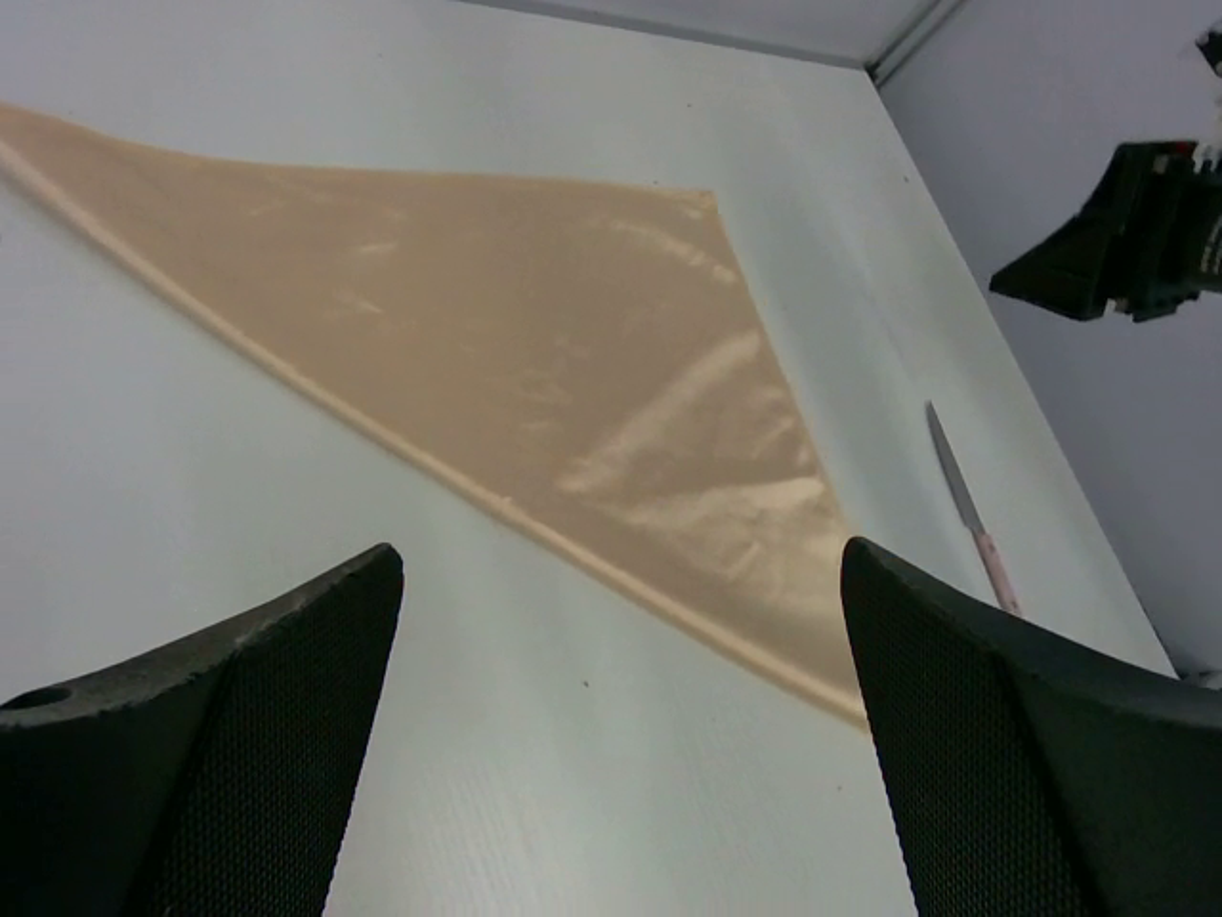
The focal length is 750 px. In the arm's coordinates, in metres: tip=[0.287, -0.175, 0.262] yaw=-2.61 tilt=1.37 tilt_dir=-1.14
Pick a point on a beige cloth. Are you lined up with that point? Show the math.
Beige cloth: pixel (554, 344)
Going straight down, the gripper lands at: (375, 720)
Gap right in the picture ~ 0.076 m
Gap up in the picture ~ 0.230 m
Picture right, in the arm's axes = (cos(yaw), sin(yaw)) = (cos(-2.61), sin(-2.61)) = (-0.862, -0.507)
Picture up, in the arm's axes = (-sin(yaw), cos(yaw)) = (0.507, -0.862)
Move = gap right * picture right + gap up * picture up = 0.076 * (-0.862, -0.507) + 0.230 * (0.507, -0.862) = (0.051, -0.237) m
New position = tip + move = (0.287, -0.175) + (0.051, -0.237) = (0.338, -0.412) m
Distance to move = sqrt(0.051**2 + (-0.237)**2) = 0.242 m
Lined up (within 0.02 m)? 0.242 >= 0.02, so no
